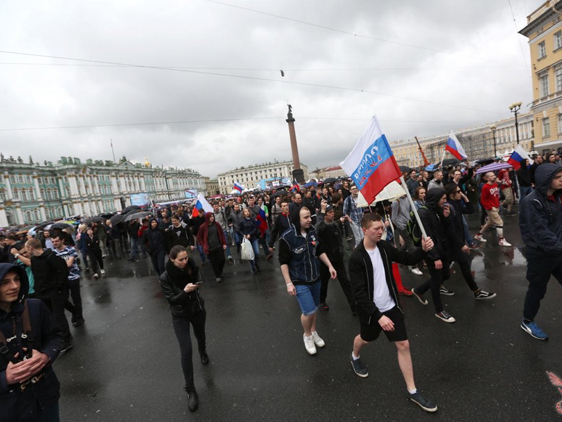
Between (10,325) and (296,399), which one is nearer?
(10,325)

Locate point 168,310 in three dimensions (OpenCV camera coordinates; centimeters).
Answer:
(-226, 201, 602)

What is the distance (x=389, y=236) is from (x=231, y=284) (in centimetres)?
387

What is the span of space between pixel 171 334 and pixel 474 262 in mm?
6108

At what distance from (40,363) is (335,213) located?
526cm

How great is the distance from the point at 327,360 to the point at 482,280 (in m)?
3.49

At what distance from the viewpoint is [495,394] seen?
2.64m

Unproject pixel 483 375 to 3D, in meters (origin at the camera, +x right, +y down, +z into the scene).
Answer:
(2.05, 1.66, 2.89)

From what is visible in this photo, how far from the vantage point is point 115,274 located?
1014cm

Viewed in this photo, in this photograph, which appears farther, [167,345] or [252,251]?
[252,251]

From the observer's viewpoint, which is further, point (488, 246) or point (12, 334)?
point (488, 246)

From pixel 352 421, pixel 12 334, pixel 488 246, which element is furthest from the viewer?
pixel 488 246

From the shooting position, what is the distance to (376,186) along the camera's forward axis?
3774mm

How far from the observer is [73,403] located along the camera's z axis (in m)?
3.58

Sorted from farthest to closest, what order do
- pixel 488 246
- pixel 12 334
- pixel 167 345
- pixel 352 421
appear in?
pixel 488 246 → pixel 167 345 → pixel 352 421 → pixel 12 334

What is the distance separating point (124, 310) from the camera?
648cm

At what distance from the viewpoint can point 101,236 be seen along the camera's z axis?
13349 mm

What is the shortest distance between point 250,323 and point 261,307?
23.6 inches

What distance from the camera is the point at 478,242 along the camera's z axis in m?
7.39

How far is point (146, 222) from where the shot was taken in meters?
10.4

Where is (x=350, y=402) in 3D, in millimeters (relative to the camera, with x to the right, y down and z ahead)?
(687, 1868, 2846)

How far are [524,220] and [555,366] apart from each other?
4.92 ft

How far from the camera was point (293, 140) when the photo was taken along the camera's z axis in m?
32.4
